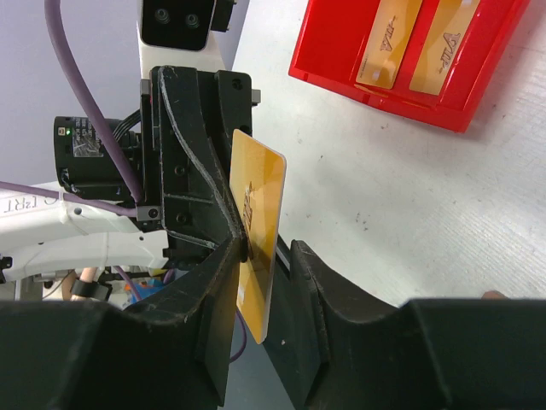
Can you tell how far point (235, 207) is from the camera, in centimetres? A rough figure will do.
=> 16 cm
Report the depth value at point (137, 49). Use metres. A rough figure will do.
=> 0.62 m
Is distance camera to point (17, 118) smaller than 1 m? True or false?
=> True
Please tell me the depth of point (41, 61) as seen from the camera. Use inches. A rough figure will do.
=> 22 in
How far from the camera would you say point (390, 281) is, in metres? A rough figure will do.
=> 0.33 m
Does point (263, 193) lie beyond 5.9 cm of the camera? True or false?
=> True
